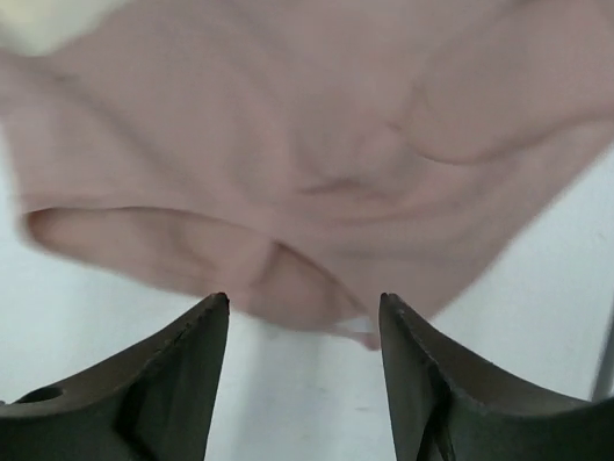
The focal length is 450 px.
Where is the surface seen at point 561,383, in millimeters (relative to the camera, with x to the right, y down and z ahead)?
(127, 77, 219)

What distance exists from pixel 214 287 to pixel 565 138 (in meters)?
0.187

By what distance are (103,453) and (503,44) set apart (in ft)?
0.749

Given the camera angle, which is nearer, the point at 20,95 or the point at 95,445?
the point at 95,445

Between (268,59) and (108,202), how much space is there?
0.104m

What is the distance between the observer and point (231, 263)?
0.730 ft

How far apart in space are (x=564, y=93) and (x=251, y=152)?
156 millimetres

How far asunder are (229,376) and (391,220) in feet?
0.364

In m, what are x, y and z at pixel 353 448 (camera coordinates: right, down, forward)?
(0.023, 0.109, 0.224)

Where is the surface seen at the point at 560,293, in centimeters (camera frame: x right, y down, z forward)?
(12.6, 3.1, 21.8)

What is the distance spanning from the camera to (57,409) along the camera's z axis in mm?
61

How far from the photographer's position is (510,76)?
0.214 metres

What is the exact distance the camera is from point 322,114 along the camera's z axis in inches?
8.54

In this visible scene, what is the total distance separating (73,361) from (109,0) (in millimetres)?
177

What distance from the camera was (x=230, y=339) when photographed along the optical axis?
22.5 centimetres

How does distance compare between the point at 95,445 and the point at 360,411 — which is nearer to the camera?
the point at 95,445

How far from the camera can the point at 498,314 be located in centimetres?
21.9

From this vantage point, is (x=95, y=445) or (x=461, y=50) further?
(x=461, y=50)

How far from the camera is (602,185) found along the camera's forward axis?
215 mm

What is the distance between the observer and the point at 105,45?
8.68 inches

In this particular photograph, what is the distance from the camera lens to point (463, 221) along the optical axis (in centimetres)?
21.7
